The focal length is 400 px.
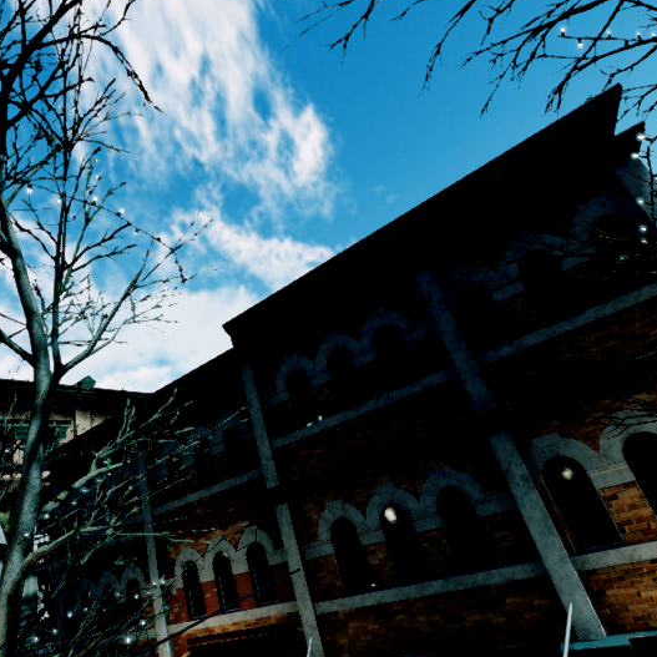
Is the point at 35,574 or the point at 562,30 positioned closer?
the point at 562,30

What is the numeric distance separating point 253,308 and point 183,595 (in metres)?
6.61

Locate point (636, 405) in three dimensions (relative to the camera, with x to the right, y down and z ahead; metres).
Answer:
(3.87, 0.99, 5.24)

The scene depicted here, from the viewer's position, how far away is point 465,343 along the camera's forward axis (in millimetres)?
6242

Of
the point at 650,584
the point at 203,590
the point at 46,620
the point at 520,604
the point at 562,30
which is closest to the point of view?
the point at 562,30

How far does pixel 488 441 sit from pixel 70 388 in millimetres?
19044

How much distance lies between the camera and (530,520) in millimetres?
5340

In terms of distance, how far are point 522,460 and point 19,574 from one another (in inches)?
267

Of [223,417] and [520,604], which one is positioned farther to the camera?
[223,417]

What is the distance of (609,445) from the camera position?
17.2 ft

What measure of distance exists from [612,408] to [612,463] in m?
0.69

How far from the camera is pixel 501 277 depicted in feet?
20.8

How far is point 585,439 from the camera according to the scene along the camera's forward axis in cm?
540

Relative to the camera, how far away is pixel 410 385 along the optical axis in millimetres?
6571

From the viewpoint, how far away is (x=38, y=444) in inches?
222

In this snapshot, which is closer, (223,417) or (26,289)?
(26,289)

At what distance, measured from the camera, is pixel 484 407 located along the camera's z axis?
5913 millimetres

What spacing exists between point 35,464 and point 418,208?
711 cm

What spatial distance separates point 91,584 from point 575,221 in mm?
13520

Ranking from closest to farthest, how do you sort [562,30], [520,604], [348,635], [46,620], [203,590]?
[562,30] → [520,604] → [348,635] → [203,590] → [46,620]

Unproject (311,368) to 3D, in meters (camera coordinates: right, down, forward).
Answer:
(-0.35, 0.78, 7.63)

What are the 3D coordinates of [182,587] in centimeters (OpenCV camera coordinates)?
(-330, 586, 864)

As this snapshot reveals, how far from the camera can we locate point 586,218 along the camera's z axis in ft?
19.6
